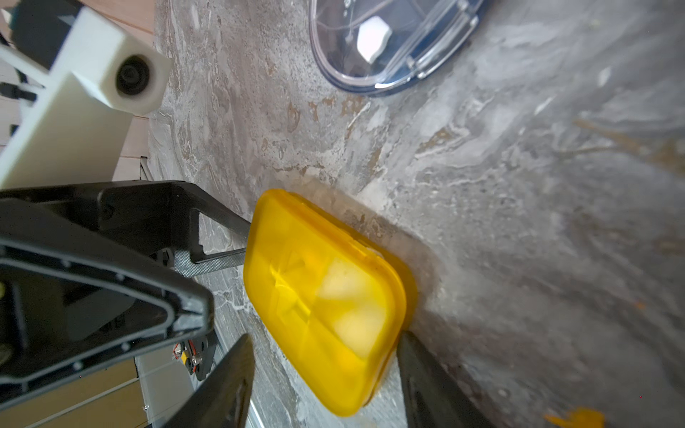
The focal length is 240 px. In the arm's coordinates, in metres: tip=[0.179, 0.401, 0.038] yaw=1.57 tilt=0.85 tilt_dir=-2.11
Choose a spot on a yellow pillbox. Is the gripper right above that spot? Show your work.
Yellow pillbox: pixel (326, 307)
Going straight down, the gripper lands at: (337, 342)
Error right in the picture ≈ -0.005 m
Error up in the picture ≈ 0.012 m
Picture right, in the arm's axes = (cos(yaw), sin(yaw)) = (cos(1.57), sin(1.57)) = (0.001, 1.000)
Picture up, in the arm's axes = (-sin(yaw), cos(yaw)) = (-1.000, 0.001)
Move = error right · picture right + error up · picture up = -0.005 · (0.001, 1.000) + 0.012 · (-1.000, 0.001) = (-0.012, -0.005) m
Target = tip + move = (0.179, 0.401) + (-0.012, -0.005) = (0.167, 0.396) m
Length of the move = √((-0.012)² + (-0.005)²) = 0.013 m
Lined up (within 0.02 m)? 0.013 < 0.02, so yes
